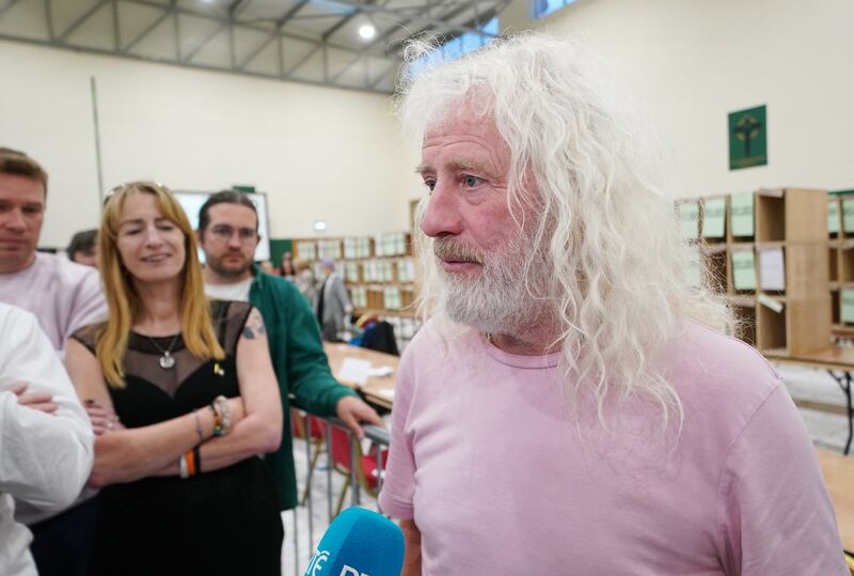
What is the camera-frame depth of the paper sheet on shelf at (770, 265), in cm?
357.4
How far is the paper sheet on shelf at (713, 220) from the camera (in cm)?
374.4
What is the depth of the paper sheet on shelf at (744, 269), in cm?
364.1
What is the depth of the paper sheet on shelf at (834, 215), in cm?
535.2
